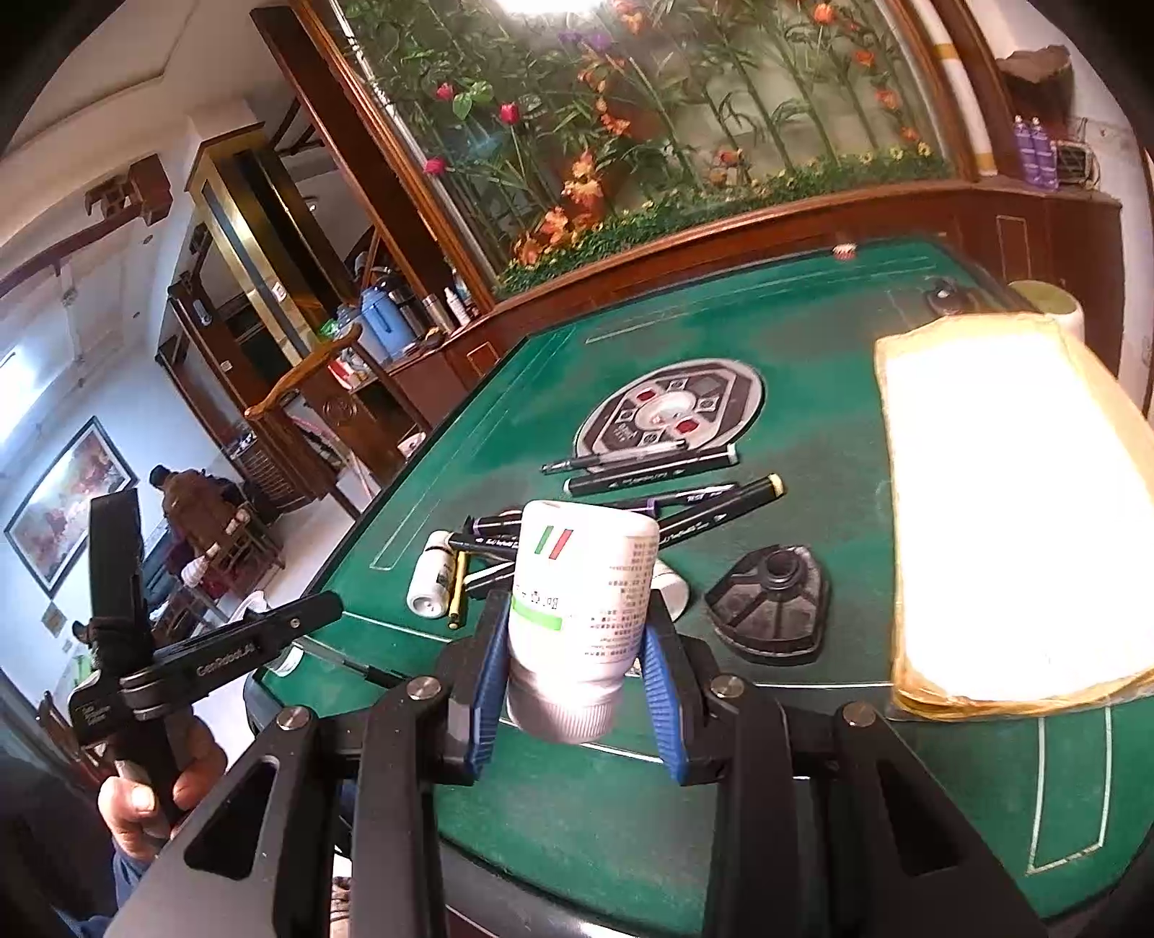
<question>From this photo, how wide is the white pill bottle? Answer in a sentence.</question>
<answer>I'd estimate 1.3 inches.</answer>
